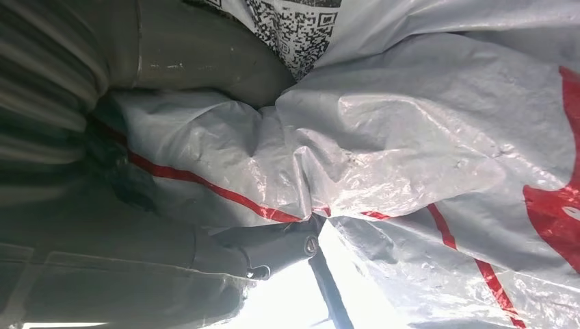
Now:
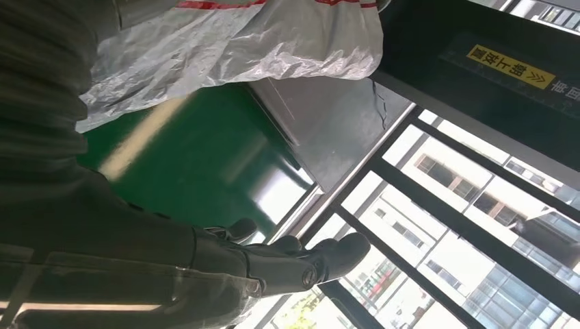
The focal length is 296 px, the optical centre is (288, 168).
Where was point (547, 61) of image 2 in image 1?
out of view
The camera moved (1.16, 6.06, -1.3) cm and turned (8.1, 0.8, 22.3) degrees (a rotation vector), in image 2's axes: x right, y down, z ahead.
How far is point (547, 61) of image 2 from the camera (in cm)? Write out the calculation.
In image 1: out of view, so can't triangulate
Estimated depth ≈ 27.8 cm
